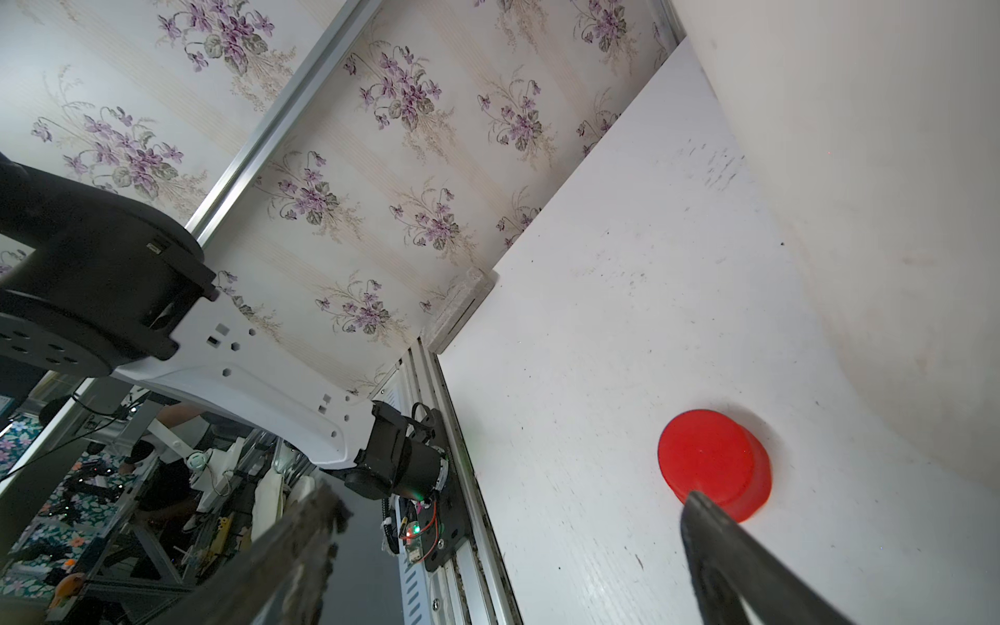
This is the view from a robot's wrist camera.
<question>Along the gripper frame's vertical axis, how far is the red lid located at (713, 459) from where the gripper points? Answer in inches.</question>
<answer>Down 4.3in.</answer>
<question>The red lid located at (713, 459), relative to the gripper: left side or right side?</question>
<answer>Right.</answer>
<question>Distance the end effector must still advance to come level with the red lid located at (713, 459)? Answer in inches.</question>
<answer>Roughly 4.6in.</answer>
